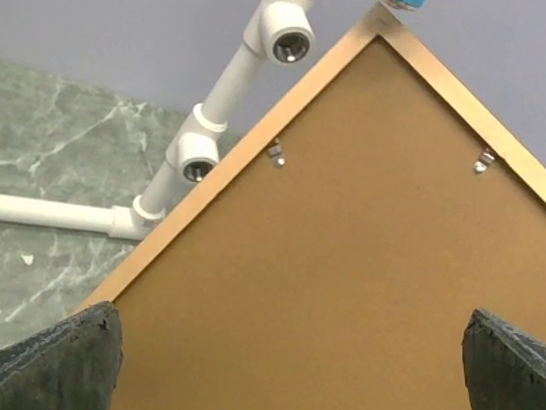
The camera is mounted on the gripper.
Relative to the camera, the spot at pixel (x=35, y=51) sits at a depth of 71.2 centimetres.
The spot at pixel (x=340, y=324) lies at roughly 38.9 centimetres from the camera.
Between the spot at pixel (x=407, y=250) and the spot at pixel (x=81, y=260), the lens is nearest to the spot at pixel (x=407, y=250).
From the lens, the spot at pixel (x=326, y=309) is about 39.1 centimetres away.
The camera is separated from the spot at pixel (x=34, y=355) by 10.6 centimetres.
